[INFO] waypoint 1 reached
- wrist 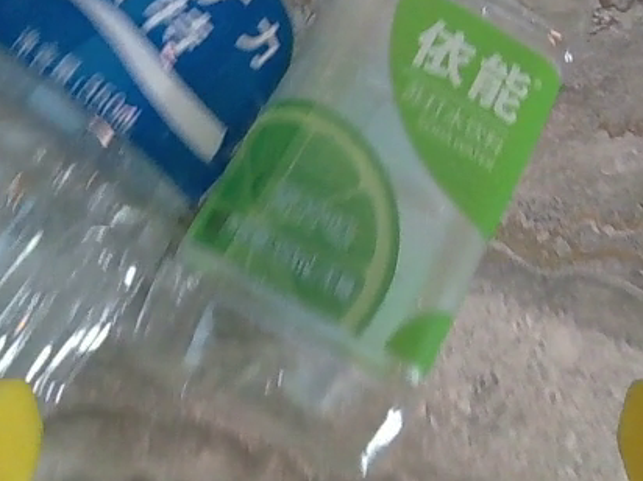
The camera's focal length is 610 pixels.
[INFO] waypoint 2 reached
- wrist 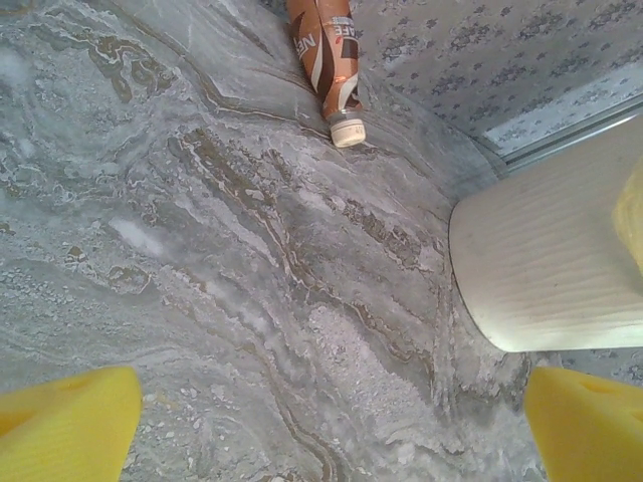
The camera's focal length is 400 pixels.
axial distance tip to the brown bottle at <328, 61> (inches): 12.9
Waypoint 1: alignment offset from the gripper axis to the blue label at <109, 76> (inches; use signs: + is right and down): (-1.6, -1.6)
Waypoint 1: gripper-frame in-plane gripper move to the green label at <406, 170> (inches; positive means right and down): (+0.6, -0.9)
